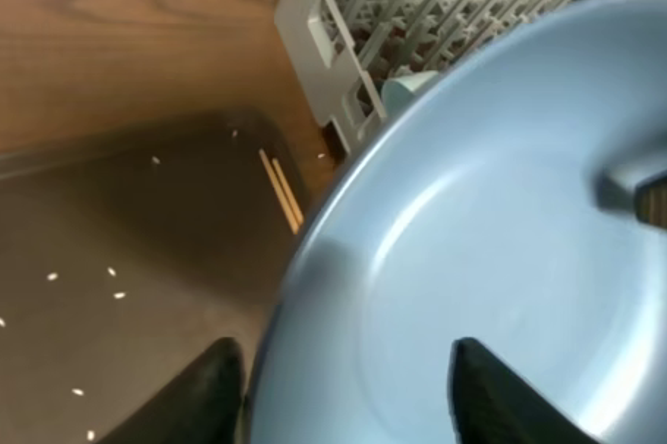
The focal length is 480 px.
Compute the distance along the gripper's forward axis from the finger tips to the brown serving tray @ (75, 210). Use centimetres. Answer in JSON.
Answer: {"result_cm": 27.1}
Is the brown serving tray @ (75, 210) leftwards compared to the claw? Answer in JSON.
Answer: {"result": true}
